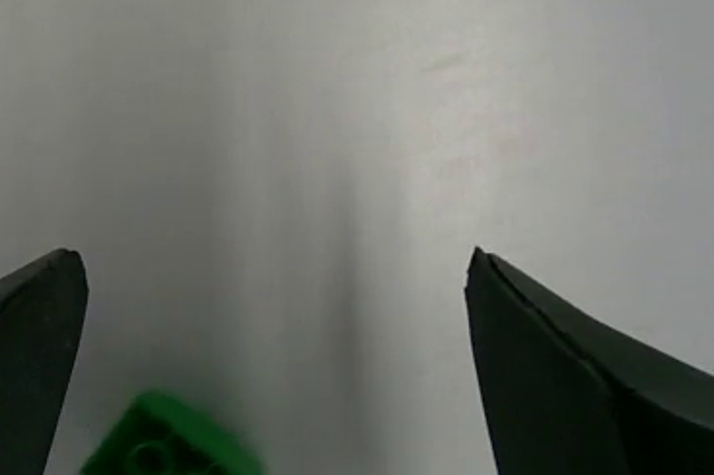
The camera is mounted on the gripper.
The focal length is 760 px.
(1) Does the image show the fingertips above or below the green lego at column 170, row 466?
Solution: above
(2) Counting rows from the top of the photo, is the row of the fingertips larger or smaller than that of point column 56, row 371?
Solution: smaller
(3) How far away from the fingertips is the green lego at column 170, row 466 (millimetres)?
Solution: 113
